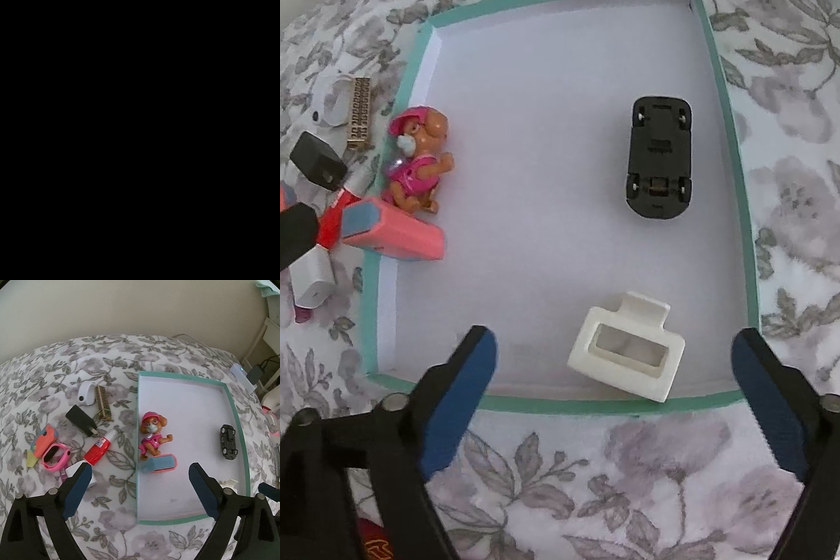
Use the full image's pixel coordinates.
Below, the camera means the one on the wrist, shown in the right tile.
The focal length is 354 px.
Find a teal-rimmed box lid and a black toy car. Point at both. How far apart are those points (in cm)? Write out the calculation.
Teal-rimmed box lid: at (729, 128), depth ≈ 18.9 cm
Black toy car: at (661, 155), depth ≈ 18.8 cm
Offset across the image ≈ 4.4 cm
Depth offset = 18.9 − 18.8 = 0.1 cm
Total distance = √(offset across the image² + depth offset²) = √(4.4² + 0.1²) = 4.4 cm
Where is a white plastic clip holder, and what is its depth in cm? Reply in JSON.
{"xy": [627, 353], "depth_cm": 17.1}
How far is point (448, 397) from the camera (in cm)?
7.1
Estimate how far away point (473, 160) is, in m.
0.227
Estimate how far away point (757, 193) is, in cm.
20.5
